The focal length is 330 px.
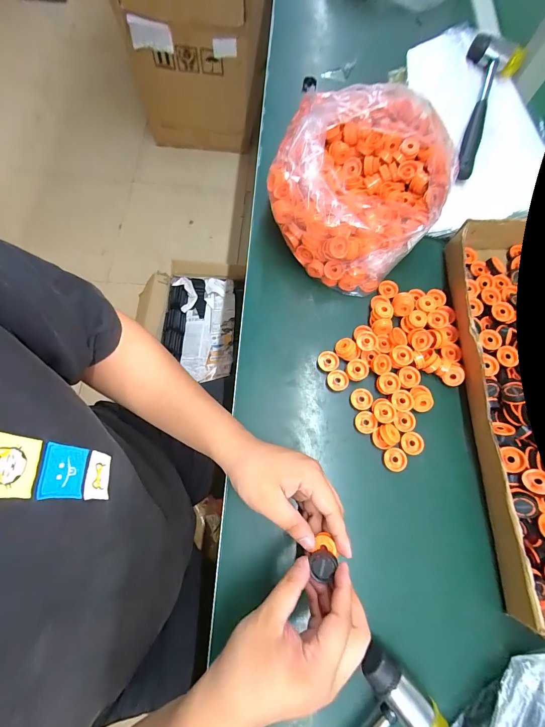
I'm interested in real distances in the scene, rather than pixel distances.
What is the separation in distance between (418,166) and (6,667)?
2.029ft

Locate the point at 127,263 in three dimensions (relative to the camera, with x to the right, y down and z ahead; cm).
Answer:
(-67.5, -46.7, 152.4)

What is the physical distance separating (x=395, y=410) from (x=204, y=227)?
126.1cm

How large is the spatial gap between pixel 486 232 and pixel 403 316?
0.528 feet

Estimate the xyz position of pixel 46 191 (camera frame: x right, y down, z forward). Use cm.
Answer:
(-102.3, -77.9, 148.2)

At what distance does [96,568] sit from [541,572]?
41.3 centimetres

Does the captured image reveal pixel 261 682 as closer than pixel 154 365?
Yes

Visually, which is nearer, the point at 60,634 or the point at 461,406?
the point at 60,634

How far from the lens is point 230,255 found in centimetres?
140.2

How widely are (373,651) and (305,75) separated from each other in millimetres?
825

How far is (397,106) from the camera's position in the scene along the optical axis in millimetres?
421

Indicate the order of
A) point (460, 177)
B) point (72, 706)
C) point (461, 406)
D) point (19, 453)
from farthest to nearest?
point (460, 177), point (461, 406), point (72, 706), point (19, 453)

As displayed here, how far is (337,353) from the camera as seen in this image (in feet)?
1.356

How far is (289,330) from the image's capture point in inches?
17.48

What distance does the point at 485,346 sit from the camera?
0.398 metres

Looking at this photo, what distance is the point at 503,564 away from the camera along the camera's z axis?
1.100 feet

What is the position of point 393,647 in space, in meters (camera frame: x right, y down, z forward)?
(0.122, 0.286, 0.330)

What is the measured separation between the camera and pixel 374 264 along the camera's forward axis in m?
0.412

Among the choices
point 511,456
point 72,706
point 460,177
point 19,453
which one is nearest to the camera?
point 19,453

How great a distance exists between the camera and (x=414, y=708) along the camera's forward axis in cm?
28.9

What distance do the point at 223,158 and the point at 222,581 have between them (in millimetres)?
1606

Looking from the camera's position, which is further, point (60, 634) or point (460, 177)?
point (460, 177)

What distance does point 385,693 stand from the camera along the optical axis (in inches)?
11.58
